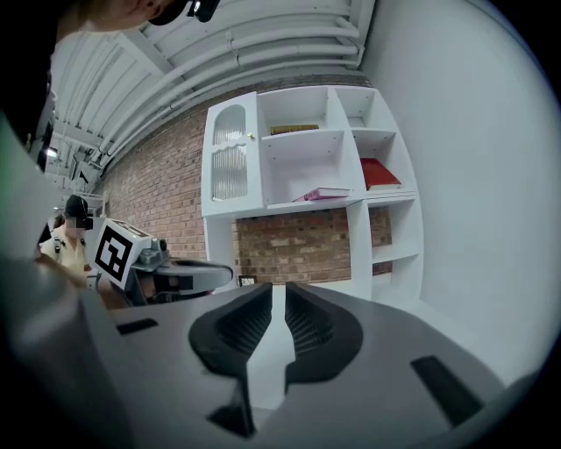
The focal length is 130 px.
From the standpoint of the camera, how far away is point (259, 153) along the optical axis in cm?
52.6

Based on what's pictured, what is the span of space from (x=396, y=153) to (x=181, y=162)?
1526mm

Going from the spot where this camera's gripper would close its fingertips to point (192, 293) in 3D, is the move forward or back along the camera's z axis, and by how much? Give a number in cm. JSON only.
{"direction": "forward", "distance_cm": 3.8}

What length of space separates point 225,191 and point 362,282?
74.3 centimetres

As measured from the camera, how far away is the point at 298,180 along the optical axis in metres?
0.746

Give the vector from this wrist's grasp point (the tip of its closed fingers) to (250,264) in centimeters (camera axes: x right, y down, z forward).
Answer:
(-19.9, 24.1, 72.9)

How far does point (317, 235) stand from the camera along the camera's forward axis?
0.785 meters

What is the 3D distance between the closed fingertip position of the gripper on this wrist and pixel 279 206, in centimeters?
42.8

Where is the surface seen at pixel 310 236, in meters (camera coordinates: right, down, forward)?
(0.177, 0.100, 0.791)

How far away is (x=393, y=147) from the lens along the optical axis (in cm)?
50.2

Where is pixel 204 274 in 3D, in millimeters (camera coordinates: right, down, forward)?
(-101, 72, 154)

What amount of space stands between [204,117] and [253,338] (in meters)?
1.518

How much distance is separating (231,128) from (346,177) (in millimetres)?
612

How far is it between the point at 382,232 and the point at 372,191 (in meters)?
0.437

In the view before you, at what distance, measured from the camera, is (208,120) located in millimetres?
572

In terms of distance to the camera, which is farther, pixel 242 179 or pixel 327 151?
pixel 327 151

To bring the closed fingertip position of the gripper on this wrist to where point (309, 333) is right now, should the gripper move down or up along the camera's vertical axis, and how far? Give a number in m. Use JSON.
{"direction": "down", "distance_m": 0.024}

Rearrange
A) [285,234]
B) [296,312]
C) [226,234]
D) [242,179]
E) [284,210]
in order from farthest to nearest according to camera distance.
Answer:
[285,234] → [226,234] → [284,210] → [242,179] → [296,312]

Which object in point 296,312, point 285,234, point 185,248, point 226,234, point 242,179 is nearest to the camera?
point 296,312

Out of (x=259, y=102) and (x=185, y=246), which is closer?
(x=259, y=102)

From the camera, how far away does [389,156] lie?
0.541 meters

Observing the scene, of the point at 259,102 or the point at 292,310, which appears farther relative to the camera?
the point at 259,102

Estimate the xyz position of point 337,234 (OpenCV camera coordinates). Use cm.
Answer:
(34.3, 9.0, 76.9)

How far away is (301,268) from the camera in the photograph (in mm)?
792

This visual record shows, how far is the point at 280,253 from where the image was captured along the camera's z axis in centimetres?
81.2

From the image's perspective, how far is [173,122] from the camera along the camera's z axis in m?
1.019

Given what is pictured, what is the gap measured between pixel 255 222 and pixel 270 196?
256 millimetres
